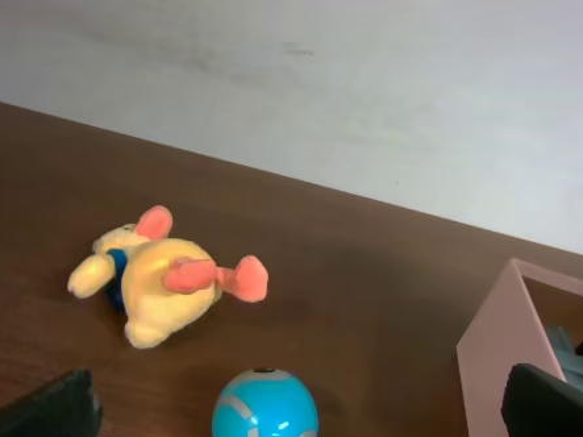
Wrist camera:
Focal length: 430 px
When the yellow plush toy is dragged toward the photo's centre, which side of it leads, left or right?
Right
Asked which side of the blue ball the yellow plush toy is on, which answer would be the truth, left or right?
Left
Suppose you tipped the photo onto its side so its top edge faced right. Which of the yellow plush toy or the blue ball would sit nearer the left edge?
The blue ball
